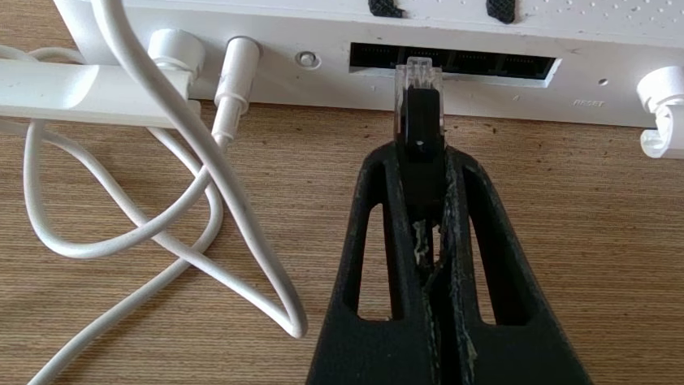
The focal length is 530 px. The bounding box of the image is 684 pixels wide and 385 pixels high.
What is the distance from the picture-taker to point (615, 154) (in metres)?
0.155

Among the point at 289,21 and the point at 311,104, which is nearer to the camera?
the point at 289,21

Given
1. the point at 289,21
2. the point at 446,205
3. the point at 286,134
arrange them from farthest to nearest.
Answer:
the point at 286,134 → the point at 289,21 → the point at 446,205

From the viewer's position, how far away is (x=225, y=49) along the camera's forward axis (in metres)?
0.142

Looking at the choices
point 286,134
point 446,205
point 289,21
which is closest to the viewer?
point 446,205

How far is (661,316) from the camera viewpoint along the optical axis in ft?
0.421

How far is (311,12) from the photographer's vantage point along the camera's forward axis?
13.2cm

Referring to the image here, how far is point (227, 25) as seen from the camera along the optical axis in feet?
0.442

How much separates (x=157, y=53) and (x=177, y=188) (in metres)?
0.035

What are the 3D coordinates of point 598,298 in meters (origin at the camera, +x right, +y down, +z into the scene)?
(0.066, 0.027, 0.131)

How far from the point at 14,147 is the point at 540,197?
14.7cm

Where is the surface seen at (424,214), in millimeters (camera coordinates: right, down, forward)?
(18, 5, 113)

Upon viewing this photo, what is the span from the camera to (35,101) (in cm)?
12.6

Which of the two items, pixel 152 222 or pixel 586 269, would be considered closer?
pixel 152 222

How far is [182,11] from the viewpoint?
0.132 metres

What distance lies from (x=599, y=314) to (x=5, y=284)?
14.5 centimetres

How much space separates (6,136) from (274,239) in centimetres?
8.2

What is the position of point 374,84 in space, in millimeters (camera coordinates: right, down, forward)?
(10, -31, 150)

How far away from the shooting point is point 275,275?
0.306ft

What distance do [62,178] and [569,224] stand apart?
0.451 feet

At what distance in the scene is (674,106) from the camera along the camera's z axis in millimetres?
130

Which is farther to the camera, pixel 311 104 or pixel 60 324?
pixel 311 104

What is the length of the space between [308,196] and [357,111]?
0.034 metres
